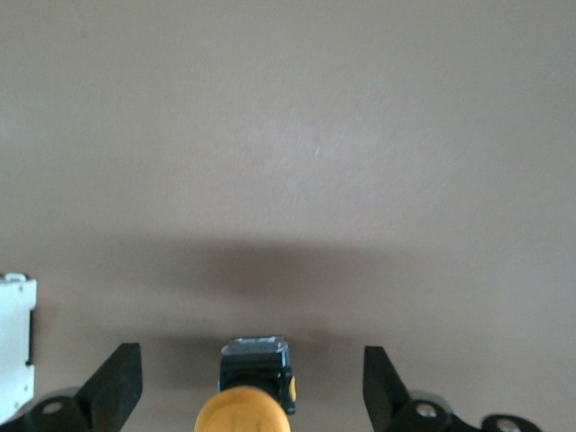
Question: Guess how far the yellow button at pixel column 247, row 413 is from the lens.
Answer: 14.9 cm

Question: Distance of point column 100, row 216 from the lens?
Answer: 22.6 cm

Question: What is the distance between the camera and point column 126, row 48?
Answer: 22.2 cm

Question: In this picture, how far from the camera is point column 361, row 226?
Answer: 22.4 cm

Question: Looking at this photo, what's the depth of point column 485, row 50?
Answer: 21.9 cm

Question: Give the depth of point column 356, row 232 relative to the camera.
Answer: 22.4 cm

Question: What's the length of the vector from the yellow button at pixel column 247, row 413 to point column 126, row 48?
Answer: 20.7 cm

